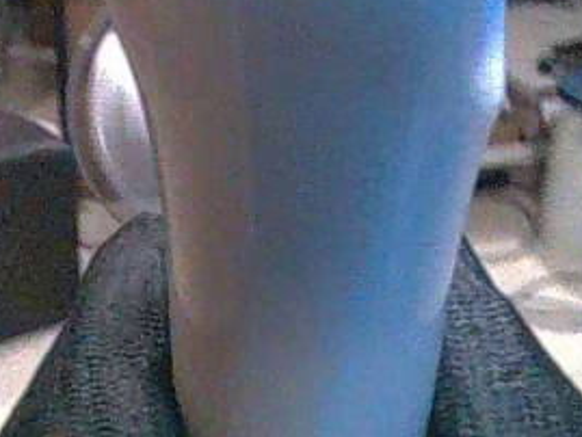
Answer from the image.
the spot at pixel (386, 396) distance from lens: 6.0 centimeters.
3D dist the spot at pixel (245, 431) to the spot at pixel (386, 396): 1.0 centimeters.
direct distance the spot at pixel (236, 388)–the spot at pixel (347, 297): 1.2 centimeters.
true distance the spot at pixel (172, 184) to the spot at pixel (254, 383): 1.5 centimeters.
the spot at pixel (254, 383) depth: 6.1 centimeters.
